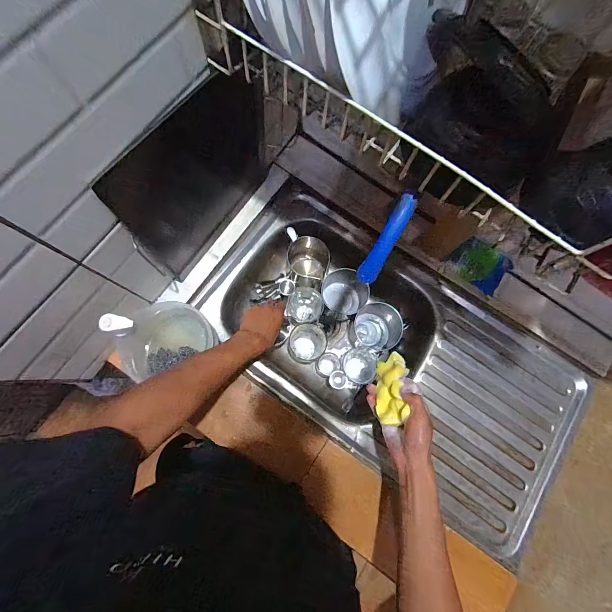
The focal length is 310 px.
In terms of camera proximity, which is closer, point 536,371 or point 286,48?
point 286,48

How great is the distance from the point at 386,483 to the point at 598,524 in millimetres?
395

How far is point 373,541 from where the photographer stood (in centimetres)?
51.5

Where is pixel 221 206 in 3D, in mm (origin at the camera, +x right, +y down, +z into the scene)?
(-168, -199, 615)

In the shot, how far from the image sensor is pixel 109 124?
31.1 cm

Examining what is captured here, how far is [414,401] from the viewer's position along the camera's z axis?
1.522 ft

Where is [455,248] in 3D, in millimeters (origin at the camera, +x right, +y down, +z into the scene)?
(302, -117, 624)

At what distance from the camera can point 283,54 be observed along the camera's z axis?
11.78 inches

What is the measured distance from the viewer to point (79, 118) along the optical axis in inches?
11.19

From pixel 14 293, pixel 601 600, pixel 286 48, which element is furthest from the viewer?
pixel 601 600

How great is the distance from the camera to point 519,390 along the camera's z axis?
62.5 cm

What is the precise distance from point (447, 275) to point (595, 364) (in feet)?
1.080

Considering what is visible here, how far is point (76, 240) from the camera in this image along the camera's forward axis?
1.158ft

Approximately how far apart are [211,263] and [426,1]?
1.623ft

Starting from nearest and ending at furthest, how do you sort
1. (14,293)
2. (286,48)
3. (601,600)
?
(286,48), (14,293), (601,600)

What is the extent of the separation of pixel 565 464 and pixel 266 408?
57.9cm

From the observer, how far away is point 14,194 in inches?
10.73

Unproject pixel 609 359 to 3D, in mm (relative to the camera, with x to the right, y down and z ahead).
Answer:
(598, 105, 608)

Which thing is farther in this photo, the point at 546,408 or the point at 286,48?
the point at 546,408

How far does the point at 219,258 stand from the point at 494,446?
0.649 m

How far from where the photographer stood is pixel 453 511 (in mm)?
555

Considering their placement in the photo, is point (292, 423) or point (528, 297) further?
point (528, 297)

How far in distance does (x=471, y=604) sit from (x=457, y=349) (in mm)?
429
